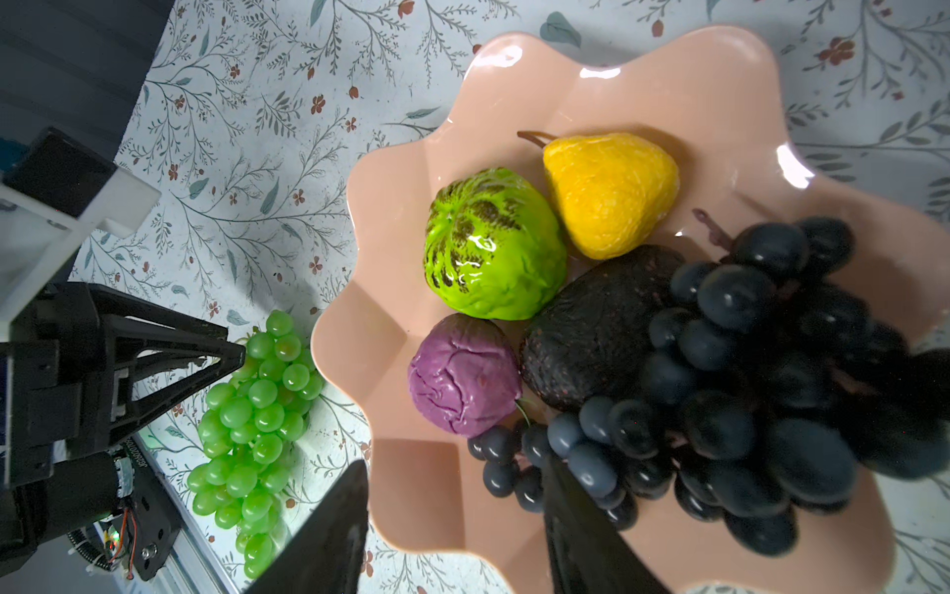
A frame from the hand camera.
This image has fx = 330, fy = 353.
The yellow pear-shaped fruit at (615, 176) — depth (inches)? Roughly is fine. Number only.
5
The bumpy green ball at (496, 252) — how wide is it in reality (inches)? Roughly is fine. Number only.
3
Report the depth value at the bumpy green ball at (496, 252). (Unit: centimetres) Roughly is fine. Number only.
14
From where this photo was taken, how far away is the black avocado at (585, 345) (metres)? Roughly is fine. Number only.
0.14
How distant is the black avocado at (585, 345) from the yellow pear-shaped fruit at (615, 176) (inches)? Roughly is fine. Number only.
3
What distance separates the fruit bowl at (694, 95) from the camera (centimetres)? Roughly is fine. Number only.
14
